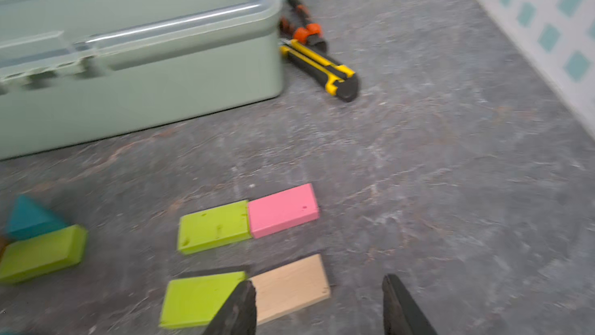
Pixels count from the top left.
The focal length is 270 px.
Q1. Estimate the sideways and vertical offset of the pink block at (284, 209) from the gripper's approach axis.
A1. 0.031 m to the left / 0.066 m down

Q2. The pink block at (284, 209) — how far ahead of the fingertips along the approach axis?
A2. around 0.130 m

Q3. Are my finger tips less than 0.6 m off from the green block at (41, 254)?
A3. yes

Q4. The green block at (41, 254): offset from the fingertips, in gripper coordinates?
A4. 0.241 m to the left / 0.096 m down / 0.108 m forward

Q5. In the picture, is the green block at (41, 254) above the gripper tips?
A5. yes

